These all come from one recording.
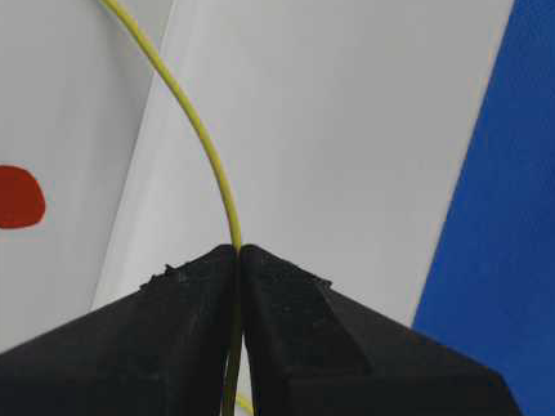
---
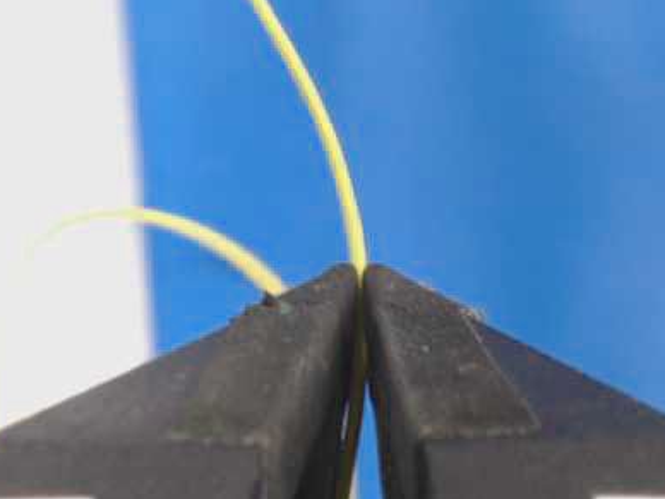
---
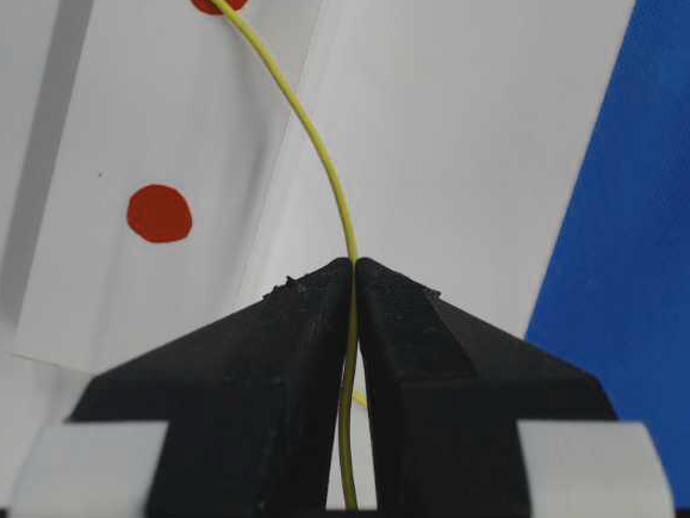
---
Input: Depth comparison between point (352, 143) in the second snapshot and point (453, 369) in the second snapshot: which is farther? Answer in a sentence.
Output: Comparing how far point (352, 143) in the second snapshot and point (453, 369) in the second snapshot are from the camera, the farther is point (352, 143) in the second snapshot.
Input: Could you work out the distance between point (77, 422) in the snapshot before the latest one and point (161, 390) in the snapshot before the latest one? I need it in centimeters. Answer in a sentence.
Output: The distance of point (77, 422) in the snapshot before the latest one from point (161, 390) in the snapshot before the latest one is about 1.1 centimetres.
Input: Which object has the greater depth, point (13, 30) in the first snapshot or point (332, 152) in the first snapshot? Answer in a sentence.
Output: Of the pair point (13, 30) in the first snapshot and point (332, 152) in the first snapshot, the one farther out is point (332, 152) in the first snapshot.
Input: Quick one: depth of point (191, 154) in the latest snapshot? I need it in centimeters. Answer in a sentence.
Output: Measured from the camera, point (191, 154) in the latest snapshot is 19.6 centimetres away.
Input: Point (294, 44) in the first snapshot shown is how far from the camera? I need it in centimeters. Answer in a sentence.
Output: By my estimate, point (294, 44) in the first snapshot shown is 21.3 centimetres from the camera.
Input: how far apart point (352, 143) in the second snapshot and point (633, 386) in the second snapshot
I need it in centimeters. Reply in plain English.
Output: Straight-line distance, point (352, 143) in the second snapshot to point (633, 386) in the second snapshot: 9.3 centimetres.
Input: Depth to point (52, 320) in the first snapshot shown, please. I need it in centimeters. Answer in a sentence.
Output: By my estimate, point (52, 320) in the first snapshot shown is 20.0 centimetres from the camera.
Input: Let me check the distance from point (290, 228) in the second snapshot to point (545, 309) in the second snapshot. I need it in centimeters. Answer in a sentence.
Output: Taking depth into account, point (290, 228) in the second snapshot and point (545, 309) in the second snapshot are 6.7 centimetres apart.
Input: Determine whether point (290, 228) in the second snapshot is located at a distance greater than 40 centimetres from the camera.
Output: no
